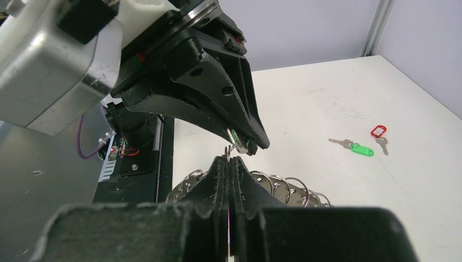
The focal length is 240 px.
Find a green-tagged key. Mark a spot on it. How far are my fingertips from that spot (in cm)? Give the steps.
Where the fingertips would meet: at (229, 161), depth ≈ 14.9 cm
Green-tagged key: at (360, 149), depth ≈ 51.9 cm
Forward = object depth - fingertip depth = 51.9 - 14.9 = 37.0 cm
Right of the fingertips ≈ 28.7 cm
Down from the fingertips ≈ 1.9 cm
Total distance = sqrt(forward^2 + right^2 + down^2) = sqrt(37.0^2 + 28.7^2 + 1.9^2) = 46.9 cm
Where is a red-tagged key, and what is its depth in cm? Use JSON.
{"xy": [377, 132], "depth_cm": 55.3}
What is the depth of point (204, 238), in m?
0.046
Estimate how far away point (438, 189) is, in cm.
44.7
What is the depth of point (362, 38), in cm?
80.7
